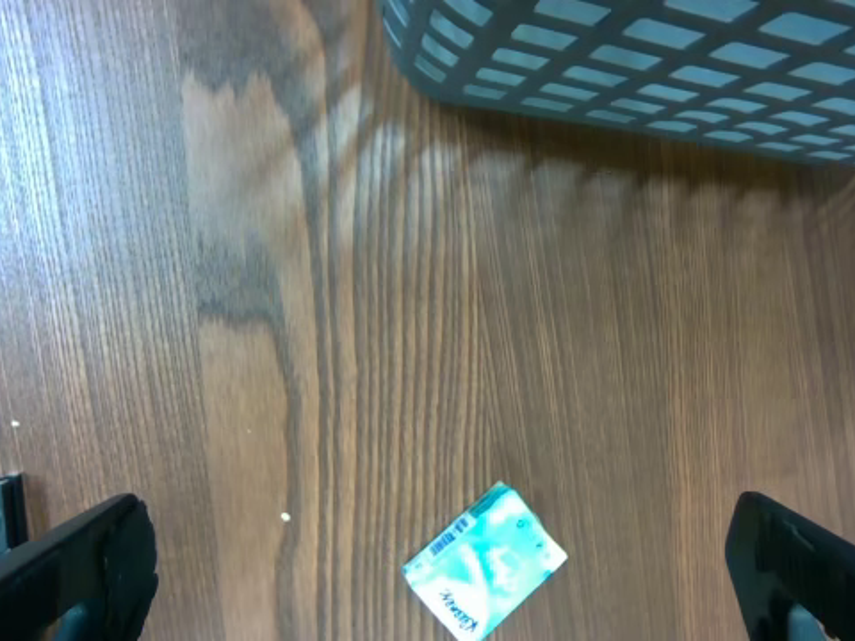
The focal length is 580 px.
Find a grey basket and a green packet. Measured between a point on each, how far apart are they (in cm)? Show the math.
Grey basket: pixel (814, 81), depth ~ 22.2 cm
Green packet: pixel (494, 558), depth ~ 30.8 cm
Offset across the image ~ 24.9 cm
Depth offset = 30.8 - 22.2 = 8.6 cm
Total distance = sqrt(offset across the image**2 + depth offset**2) = sqrt(24.9**2 + 8.6**2) = 26.3 cm
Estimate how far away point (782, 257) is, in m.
0.391
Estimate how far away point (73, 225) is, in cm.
28.1
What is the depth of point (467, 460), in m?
0.332
